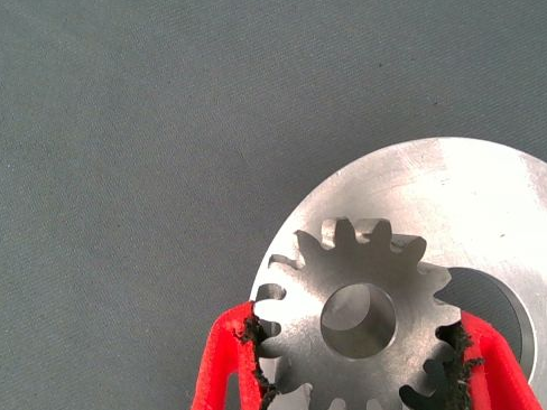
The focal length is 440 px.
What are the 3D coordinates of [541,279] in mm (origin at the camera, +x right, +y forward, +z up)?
(83, 127, -23)

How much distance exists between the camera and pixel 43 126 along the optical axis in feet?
0.475

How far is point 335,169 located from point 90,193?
3.10 inches

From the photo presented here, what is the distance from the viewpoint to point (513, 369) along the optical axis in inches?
2.83

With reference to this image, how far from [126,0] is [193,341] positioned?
0.374 ft

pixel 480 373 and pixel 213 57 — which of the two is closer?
pixel 480 373

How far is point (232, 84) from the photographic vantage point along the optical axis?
0.482ft

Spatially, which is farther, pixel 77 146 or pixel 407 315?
pixel 77 146

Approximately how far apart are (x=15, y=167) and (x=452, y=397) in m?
0.140

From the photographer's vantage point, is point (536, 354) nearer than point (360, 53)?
Yes

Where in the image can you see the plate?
(480, 201)

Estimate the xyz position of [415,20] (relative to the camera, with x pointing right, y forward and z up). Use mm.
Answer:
(50, 151, 65)

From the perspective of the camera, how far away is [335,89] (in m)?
0.147

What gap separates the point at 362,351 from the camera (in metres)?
0.085

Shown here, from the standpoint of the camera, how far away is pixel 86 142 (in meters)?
0.144

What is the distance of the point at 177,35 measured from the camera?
0.149 m

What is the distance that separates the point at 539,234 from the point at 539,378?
0.045 meters

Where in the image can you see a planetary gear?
(357,318)

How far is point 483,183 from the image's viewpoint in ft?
0.423
